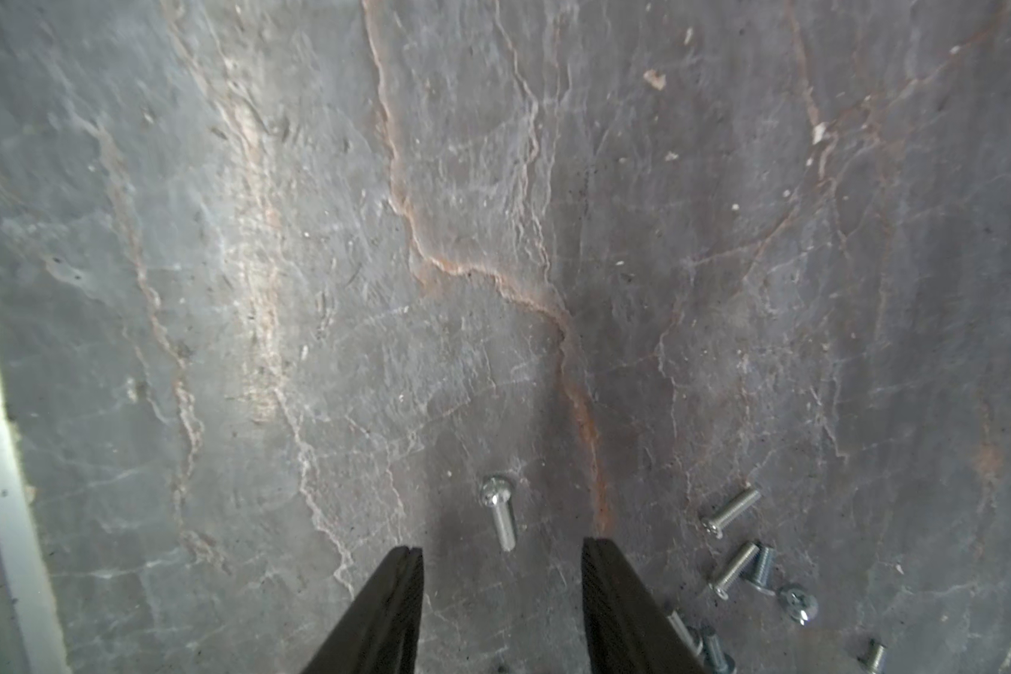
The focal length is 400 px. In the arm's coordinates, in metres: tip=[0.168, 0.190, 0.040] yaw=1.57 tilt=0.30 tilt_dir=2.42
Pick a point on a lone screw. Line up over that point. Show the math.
Lone screw: at (500, 513)
Going straight down, the gripper lands at: (484, 493)
Offset right in the image ≈ 0.006 m
Offset up in the image ≈ -0.008 m
Image right, in the arm's axes = (cos(yaw), sin(yaw)) = (cos(1.57), sin(1.57)) = (0.001, 1.000)
Image up, in the arm's axes = (-sin(yaw), cos(yaw)) = (-1.000, 0.001)
Move = offset right × image right + offset up × image up = 0.006 × (0.001, 1.000) + (-0.008) × (-1.000, 0.001) = (0.008, 0.006) m
New position = tip + move = (0.168, 0.190) + (0.008, 0.006) = (0.176, 0.196) m
Length of the move = √(0.008² + 0.006²) = 0.010 m
Lined up already (within 0.02 m)? 0.010 < 0.02, so yes
